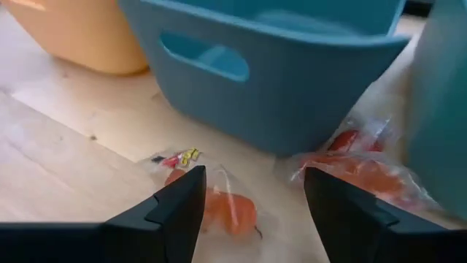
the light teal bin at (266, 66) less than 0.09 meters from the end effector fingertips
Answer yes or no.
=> Yes.
